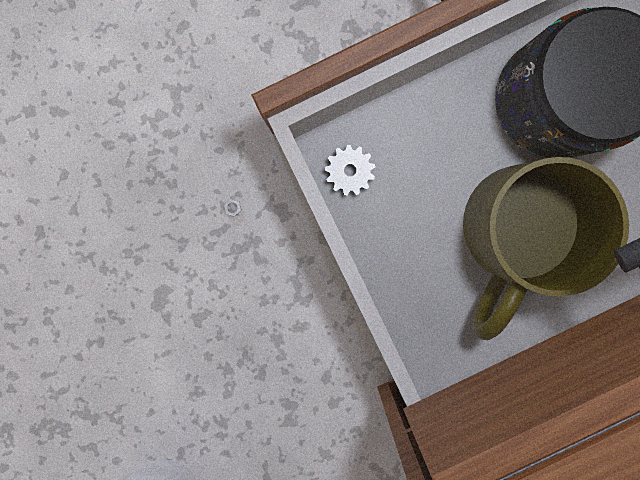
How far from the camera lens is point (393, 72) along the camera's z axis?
1.794ft

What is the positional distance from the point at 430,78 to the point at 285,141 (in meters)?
0.14

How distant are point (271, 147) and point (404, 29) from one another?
6.54 inches

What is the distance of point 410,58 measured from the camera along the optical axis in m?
0.55

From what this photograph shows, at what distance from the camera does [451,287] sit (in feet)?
2.15

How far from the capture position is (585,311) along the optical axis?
65.6 cm

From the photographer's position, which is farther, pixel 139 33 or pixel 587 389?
pixel 139 33

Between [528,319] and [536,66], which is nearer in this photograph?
[536,66]

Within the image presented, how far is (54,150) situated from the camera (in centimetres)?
66.3

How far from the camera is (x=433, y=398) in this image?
19.93 inches

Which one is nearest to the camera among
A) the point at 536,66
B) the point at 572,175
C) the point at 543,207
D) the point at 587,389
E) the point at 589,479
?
the point at 589,479

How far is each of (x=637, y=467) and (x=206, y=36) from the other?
1.311 ft

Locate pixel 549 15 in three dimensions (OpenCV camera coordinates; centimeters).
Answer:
(14.2, -13.9, 65.1)

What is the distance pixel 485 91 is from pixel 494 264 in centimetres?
12.9

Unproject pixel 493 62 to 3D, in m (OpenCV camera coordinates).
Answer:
(0.108, -0.110, 0.652)

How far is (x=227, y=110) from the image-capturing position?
66.2 centimetres

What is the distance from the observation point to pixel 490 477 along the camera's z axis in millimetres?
384
